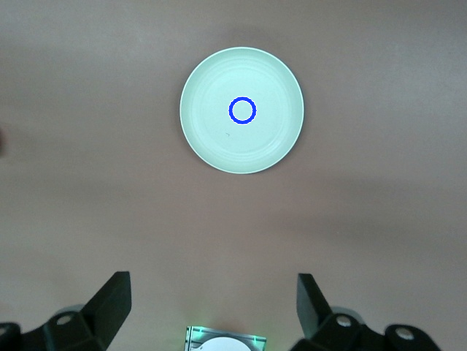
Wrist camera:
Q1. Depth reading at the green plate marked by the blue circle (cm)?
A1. ~53.2 centimetres.

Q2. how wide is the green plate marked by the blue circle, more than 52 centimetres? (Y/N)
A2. N.

